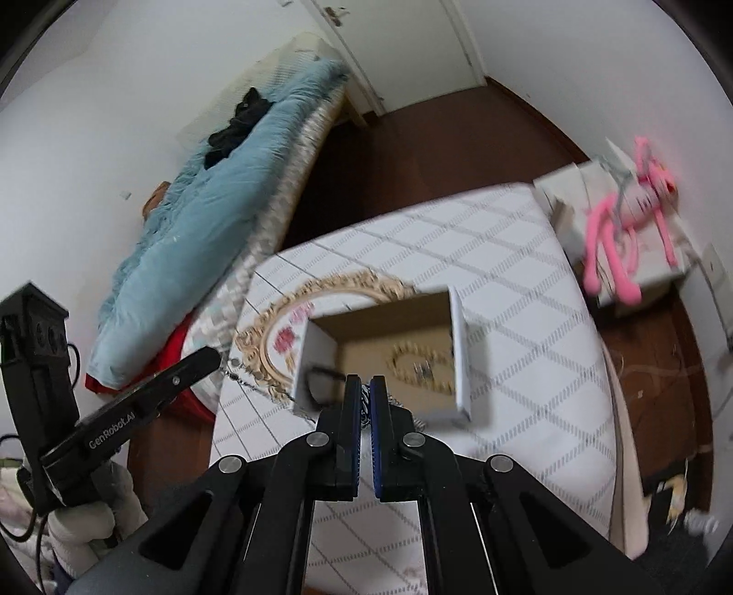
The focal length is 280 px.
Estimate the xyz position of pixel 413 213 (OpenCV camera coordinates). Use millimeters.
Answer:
(83, -162, 449)

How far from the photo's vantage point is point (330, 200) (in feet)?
4.794

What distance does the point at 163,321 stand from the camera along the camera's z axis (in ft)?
1.651

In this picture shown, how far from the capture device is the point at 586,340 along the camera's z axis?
0.234 meters

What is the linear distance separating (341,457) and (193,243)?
642mm

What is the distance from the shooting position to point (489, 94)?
1.417 meters

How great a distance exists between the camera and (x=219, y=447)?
1.304ft

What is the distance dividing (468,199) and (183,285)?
23.25 inches

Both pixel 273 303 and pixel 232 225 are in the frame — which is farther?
pixel 232 225

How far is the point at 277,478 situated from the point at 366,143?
2.006 m

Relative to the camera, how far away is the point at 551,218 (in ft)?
1.272

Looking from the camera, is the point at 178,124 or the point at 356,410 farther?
the point at 178,124

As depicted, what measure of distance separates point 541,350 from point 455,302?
0.114m

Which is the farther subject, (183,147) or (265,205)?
(183,147)

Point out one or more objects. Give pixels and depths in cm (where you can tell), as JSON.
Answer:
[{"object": "white quilted table cover", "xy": [527, 321], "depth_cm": 28.1}, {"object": "pink plush toy", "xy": [628, 229]}, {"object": "open cardboard box", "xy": [385, 348], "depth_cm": 35.1}, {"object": "pale beaded necklace", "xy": [424, 364]}, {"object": "white carton", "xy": [564, 192], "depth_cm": 58.4}]

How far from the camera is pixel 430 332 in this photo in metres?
0.332

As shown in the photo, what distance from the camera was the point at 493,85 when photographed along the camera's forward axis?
1435 millimetres

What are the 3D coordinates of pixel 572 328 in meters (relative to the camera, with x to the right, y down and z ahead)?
(0.228, 0.019, 0.248)
